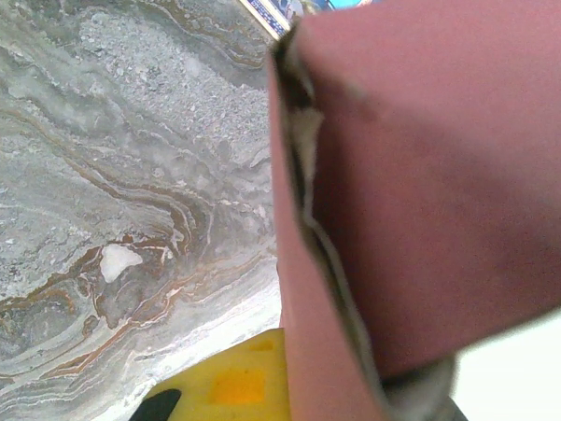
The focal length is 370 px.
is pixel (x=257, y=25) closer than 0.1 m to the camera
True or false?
False.
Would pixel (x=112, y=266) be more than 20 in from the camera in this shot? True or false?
False.
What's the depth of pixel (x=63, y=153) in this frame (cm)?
Approximately 17.9 cm.
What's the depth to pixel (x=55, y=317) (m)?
Approximately 0.172 m.
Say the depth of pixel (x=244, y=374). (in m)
Approximately 0.070 m.
